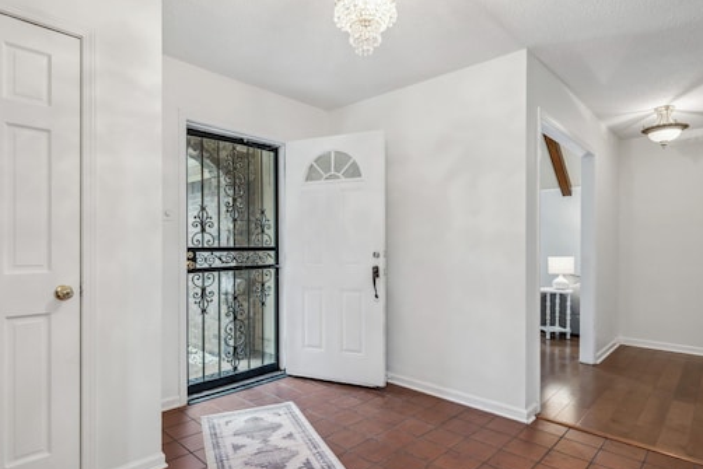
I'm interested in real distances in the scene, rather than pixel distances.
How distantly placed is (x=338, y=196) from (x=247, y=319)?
1.38 m

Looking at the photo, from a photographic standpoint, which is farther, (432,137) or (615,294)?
(615,294)

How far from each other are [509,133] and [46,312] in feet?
9.51

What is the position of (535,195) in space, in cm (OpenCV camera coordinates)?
(133, -28, 289)

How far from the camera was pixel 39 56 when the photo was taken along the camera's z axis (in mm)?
1825

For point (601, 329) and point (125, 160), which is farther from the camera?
point (601, 329)

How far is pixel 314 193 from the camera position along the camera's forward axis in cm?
358

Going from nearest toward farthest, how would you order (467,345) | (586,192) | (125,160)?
(125,160), (467,345), (586,192)

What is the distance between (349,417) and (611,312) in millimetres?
3592

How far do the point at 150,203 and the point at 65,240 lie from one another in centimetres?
42

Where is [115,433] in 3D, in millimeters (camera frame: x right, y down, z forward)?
(-1162, 982, 1955)

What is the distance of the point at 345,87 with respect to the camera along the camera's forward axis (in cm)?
352

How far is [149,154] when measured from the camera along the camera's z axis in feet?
6.99

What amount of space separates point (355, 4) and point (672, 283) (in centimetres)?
499

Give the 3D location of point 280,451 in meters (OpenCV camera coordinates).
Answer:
(-0.41, 1.25, 2.27)

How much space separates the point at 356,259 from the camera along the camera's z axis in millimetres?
3389

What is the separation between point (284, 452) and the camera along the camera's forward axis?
7.39 ft

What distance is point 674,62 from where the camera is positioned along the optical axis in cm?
295

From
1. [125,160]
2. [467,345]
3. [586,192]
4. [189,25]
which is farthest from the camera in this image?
[586,192]

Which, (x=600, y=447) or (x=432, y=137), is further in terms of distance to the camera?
(x=432, y=137)

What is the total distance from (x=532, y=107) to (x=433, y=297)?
160 cm

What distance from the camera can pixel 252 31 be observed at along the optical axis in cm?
262

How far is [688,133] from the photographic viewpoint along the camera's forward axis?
4512mm
